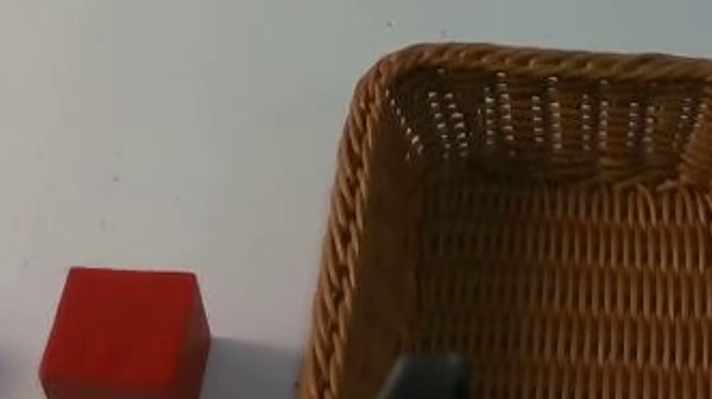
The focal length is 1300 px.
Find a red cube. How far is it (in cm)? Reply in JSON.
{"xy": [125, 359], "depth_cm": 49.4}
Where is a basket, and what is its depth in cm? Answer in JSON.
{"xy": [588, 222], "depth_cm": 60.3}
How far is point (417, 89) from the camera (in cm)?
58.8
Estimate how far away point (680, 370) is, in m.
0.554
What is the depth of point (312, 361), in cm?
48.5
